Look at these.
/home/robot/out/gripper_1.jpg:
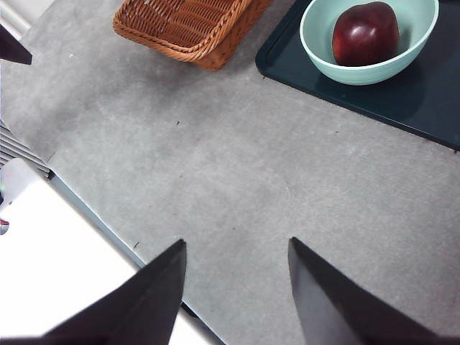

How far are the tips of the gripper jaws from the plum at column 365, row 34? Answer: 25.6 centimeters.
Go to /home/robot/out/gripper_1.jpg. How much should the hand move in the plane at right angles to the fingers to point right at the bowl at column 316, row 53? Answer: Right 8.2 centimeters, up 6.5 centimeters.
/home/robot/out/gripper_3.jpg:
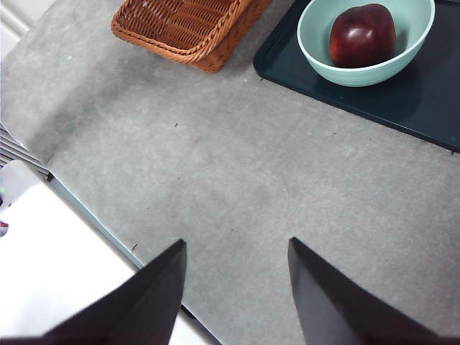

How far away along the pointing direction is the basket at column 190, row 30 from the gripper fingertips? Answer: 40.8 centimeters.
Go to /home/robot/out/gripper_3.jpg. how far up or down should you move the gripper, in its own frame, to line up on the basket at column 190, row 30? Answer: Up 9.3 centimeters.
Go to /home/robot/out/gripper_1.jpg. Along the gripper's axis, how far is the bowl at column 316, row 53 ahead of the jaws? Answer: 24.8 centimeters.
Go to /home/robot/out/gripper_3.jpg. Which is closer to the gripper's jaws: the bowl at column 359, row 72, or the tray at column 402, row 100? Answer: The bowl.
